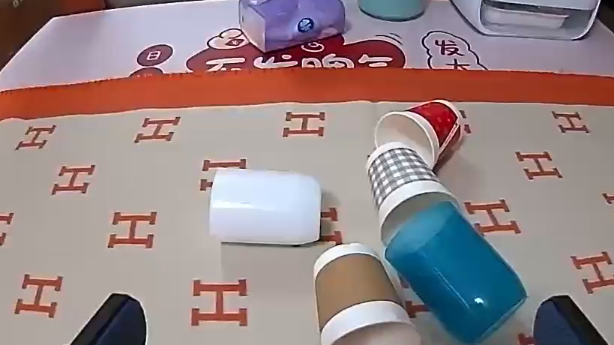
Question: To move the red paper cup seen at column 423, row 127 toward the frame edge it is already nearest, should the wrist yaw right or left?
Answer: left

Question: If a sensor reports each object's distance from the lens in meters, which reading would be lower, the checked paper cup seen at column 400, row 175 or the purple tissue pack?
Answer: the checked paper cup

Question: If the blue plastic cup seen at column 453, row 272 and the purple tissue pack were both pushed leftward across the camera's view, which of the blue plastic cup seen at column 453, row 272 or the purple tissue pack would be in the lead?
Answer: the purple tissue pack

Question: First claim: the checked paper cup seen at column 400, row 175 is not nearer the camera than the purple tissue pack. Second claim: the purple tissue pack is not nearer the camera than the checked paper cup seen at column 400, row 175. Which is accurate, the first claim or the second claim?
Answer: the second claim

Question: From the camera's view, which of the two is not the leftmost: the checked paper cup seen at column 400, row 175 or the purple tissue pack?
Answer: the checked paper cup

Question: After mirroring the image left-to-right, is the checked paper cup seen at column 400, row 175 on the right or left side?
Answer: left

